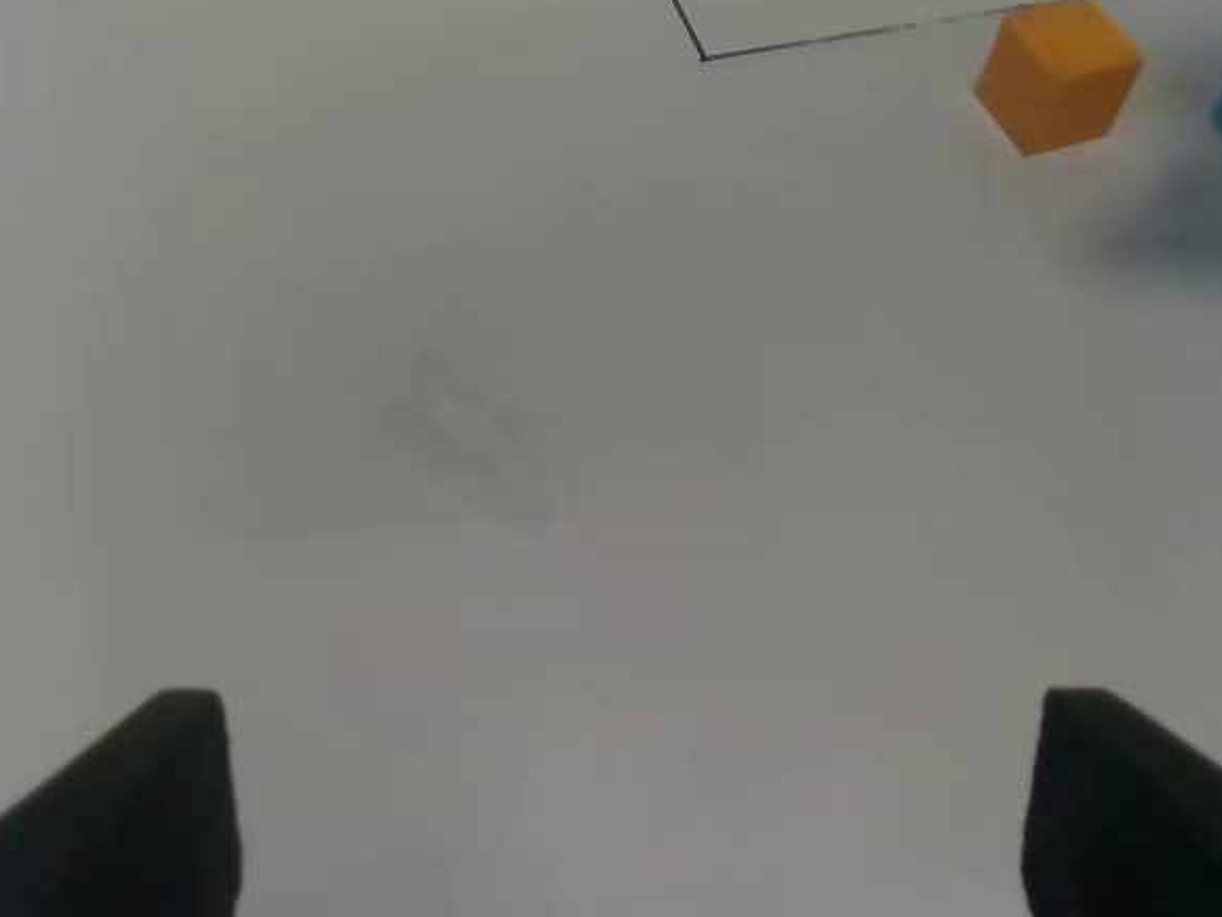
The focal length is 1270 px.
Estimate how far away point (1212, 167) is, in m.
0.501
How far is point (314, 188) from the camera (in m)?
0.467
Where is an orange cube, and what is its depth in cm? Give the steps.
Location: (1060, 76)
Opposite edges: (1004, 19), (1108, 132)
Apparent size = √((1108 − 1004)² + (132 − 19)²) = 154 px
True size ≈ 6.1 cm
Distance = focal length × true size / apparent size = 1270 × 6.1 / 154 = 50.3 cm
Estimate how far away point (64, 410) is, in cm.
40.7
